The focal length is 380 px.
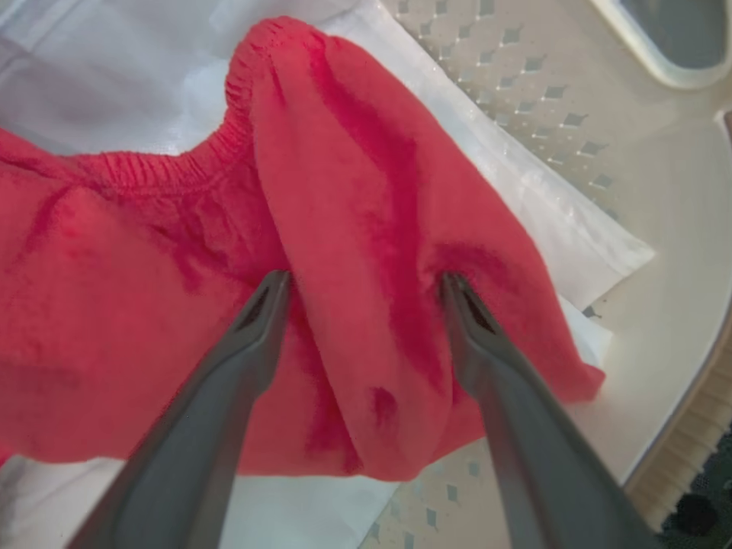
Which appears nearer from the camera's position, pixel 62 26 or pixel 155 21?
pixel 62 26

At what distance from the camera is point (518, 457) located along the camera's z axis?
66 millimetres

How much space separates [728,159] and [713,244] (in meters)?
0.024

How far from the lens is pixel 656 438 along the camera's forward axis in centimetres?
9.9

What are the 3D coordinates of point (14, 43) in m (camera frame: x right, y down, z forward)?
(-0.112, -0.074, 0.106)

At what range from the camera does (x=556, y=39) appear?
113 mm

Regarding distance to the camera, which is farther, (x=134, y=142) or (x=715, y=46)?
(x=134, y=142)

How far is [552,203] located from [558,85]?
1.75 inches

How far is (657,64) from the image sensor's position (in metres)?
0.099

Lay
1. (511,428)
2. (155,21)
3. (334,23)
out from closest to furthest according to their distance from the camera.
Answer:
(511,428), (155,21), (334,23)

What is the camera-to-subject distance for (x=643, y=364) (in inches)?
4.46

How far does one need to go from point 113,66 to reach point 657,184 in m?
0.198

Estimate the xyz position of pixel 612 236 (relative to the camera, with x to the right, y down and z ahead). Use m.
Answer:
(0.091, -0.014, 0.137)

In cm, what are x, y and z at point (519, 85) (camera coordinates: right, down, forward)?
(5.7, -7.0, 13.6)

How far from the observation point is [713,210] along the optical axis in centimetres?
10.6

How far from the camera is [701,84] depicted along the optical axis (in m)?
0.095

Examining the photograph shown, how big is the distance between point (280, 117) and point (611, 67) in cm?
10.0

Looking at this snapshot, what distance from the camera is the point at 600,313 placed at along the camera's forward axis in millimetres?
134

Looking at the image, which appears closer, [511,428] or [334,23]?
[511,428]

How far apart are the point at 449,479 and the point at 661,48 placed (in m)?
0.152

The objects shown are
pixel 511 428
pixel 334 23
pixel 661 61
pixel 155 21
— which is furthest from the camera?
pixel 334 23

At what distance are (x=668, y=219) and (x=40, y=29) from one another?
213 millimetres

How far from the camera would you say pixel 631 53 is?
0.332ft
